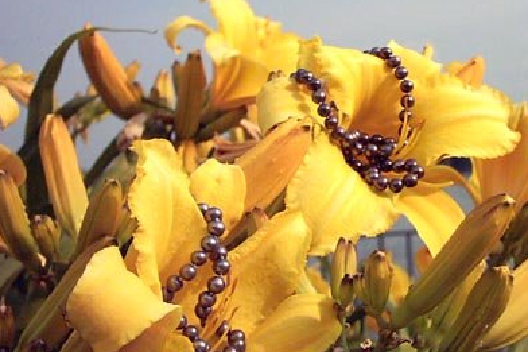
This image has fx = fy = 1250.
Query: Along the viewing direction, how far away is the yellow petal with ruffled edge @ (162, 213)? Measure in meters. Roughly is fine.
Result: 0.53 m
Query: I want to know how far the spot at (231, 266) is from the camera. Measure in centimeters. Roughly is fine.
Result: 55 cm
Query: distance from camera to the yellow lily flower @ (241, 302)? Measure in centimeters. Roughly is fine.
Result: 56 cm
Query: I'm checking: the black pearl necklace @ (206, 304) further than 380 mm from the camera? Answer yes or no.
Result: yes
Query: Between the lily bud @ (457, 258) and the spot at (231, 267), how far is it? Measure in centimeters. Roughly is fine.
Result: 10 cm
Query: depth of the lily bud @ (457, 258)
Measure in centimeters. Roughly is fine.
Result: 58 cm
